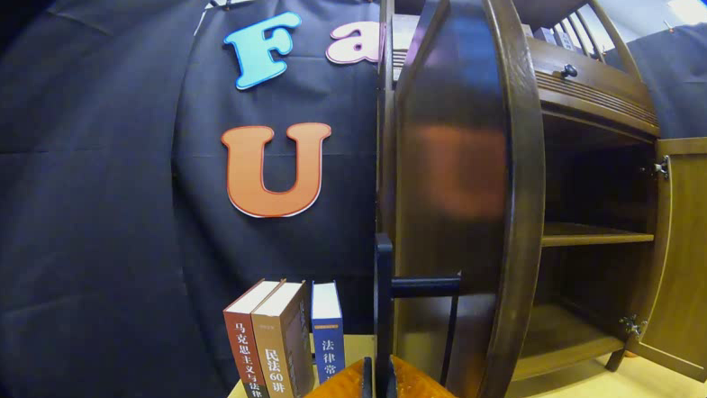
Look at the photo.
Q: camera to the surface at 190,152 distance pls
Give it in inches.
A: 29 in
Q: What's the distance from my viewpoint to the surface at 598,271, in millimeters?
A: 474 mm
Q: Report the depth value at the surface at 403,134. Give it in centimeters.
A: 31 cm
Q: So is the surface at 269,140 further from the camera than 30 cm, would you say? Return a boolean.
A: true
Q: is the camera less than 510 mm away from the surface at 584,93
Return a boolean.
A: true
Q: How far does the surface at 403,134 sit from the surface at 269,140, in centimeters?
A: 56 cm
